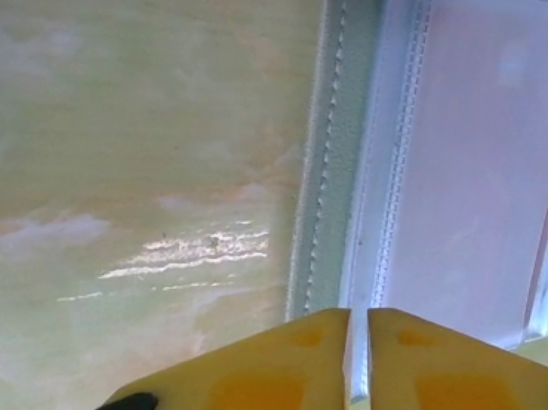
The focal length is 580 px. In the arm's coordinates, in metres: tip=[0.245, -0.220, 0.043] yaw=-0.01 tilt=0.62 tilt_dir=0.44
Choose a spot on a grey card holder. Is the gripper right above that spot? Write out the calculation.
Grey card holder: at (519, 128)
Going straight down, the gripper lands at: (277, 229)
Error right in the image: about 0.058 m
Error up in the image: about 0.017 m
Image right, in the arm's axes = (cos(yaw), sin(yaw)) = (cos(-0.01), sin(-0.01)) = (1.000, -0.010)
Image up, in the arm's axes = (-sin(yaw), cos(yaw)) = (0.010, 1.000)
Move = error right * image right + error up * image up = 0.058 * (1.000, -0.010) + 0.017 * (0.010, 1.000) = (0.058, 0.016) m
Goal = tip + move = (0.245, -0.220) + (0.058, 0.016) = (0.303, -0.204) m
Distance to move = sqrt(0.058^2 + 0.016^2) = 0.060 m
Lined up (within 0.02 m)? 0.060 >= 0.02, so no
